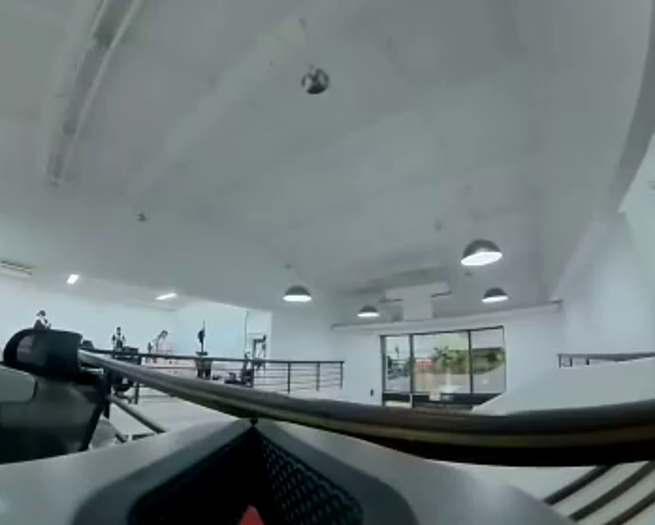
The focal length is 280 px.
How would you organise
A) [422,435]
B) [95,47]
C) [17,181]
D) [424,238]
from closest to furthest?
[422,435] → [95,47] → [17,181] → [424,238]

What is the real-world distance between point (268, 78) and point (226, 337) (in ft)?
14.529

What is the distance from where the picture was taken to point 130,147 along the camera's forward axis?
2.695 meters

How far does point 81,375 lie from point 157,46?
2.591 metres

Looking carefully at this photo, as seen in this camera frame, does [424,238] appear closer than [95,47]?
No

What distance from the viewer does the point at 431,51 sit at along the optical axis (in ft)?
7.312

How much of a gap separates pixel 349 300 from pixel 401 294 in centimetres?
119.4

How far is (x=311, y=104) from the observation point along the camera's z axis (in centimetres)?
265.6

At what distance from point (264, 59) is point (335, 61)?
0.621m

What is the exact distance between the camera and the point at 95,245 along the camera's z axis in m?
3.156

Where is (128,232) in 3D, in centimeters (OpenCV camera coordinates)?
(-288.0, -49.4, 349.8)

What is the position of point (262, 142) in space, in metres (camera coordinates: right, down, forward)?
(-0.682, -1.360, 3.000)

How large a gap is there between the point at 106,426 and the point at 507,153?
172.97 inches

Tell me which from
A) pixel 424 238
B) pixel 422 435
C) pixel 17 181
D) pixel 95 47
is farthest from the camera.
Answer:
pixel 424 238

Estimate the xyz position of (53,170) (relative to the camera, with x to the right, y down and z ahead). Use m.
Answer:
(-3.379, -1.282, 2.476)

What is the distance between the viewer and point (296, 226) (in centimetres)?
446.1

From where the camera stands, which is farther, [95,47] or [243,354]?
[243,354]

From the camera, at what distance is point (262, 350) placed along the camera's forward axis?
5.467 m

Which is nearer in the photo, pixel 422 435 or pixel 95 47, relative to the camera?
pixel 422 435

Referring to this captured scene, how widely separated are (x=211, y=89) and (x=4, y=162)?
9.793 feet

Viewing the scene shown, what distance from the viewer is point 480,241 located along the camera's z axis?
3.358 m

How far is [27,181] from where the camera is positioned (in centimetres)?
242.9

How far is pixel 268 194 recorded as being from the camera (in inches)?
149.40
